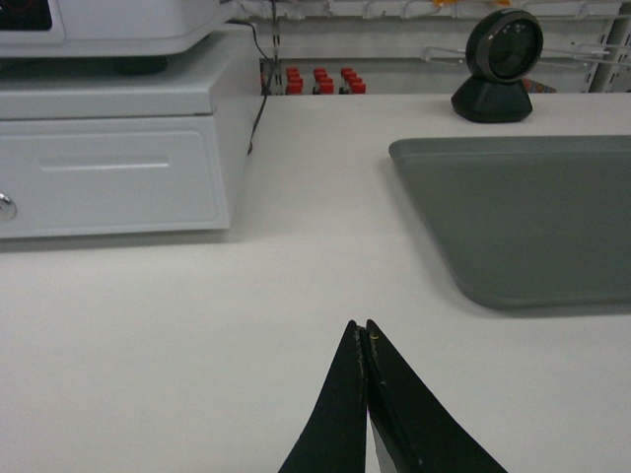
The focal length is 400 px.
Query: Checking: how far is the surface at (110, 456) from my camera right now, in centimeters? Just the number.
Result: 16.8
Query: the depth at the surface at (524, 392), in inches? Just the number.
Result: 7.6
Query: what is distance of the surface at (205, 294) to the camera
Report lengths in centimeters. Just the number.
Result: 25.5
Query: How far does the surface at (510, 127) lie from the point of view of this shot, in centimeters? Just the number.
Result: 54.4
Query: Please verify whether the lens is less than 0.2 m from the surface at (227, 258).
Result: no
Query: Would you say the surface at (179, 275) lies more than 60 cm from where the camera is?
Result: no
